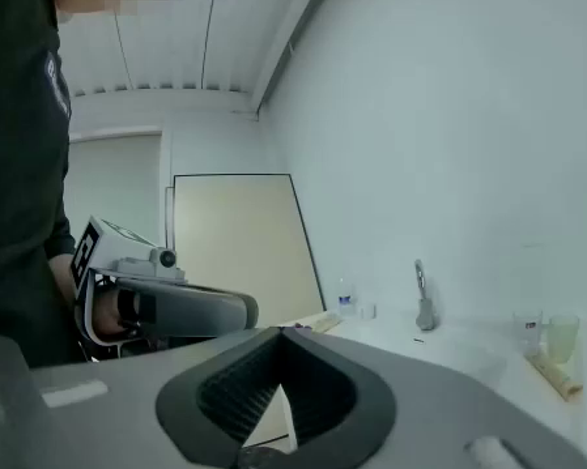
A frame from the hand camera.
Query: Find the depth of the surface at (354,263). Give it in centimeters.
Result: approximately 100.2 centimeters
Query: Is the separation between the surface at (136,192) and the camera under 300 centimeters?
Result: yes
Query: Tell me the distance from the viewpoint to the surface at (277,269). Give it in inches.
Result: approximately 50.8 inches
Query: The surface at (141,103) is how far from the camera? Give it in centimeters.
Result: approximately 148.7 centimeters
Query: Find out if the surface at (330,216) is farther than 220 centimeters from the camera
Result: no
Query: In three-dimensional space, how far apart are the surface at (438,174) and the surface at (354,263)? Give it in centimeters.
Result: approximately 58.3 centimeters
